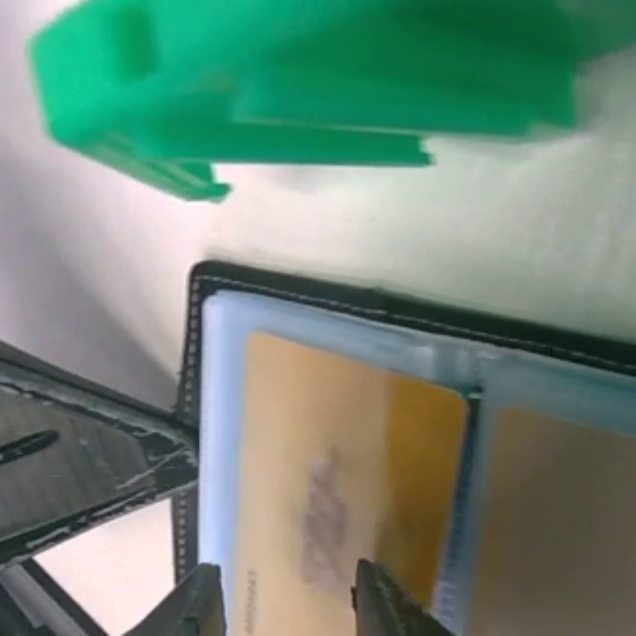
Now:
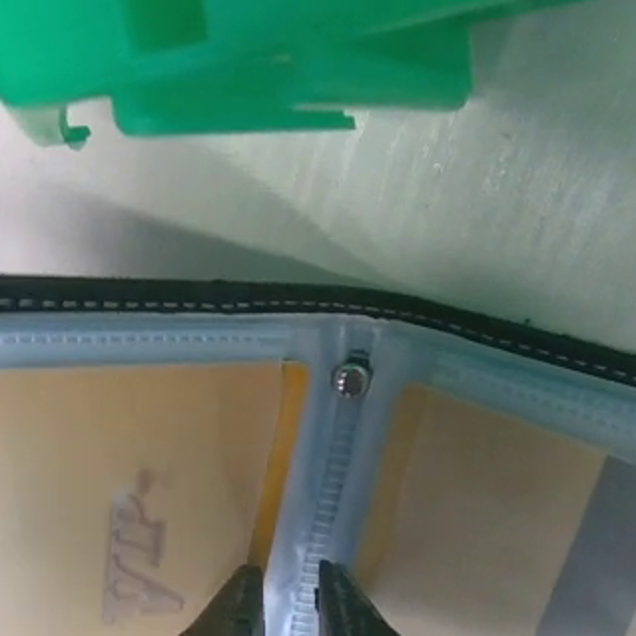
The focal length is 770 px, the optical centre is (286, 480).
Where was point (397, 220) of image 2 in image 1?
[517, 259]
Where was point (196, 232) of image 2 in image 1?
[338, 280]
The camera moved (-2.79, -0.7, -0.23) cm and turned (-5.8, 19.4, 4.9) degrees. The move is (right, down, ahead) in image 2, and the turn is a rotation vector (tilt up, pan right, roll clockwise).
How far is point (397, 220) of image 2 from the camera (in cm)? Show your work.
Same point in image 1: (517, 259)
Lens distortion: small
With the camera's turn undone = (517, 259) rotated by (5.8, -19.4, -4.9) degrees = (230, 174)
Shift in x = 230 - 397 = -167 px
Pixels from centre = 230 - 286 = -56 px
Depth = (focal length · move right - pixels from centre · move ahead) / shift = (770 · (-2.79) - (-56) · (-0.23)) / (-167) = (-2148.3 - 12.88) / (-167) = -2161.18 / (-167) = 12.9 cm
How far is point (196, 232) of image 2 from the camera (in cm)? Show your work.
Same point in image 1: (338, 280)
Lens distortion: small
With the camera's turn undone = (338, 280) rotated by (5.8, -19.4, -4.9) degrees = (47, 191)
Shift in x = 47 - 196 = -149 px
Pixels from centre = 47 - 286 = -239 px
Depth = (focal length · move right - pixels from centre · move ahead) / shift = (770 · (-2.79) - (-239) · (-0.23)) / (-149) = (-2148.3 - 54.97) / (-149) = -2203.27 / (-149) = 14.8 cm
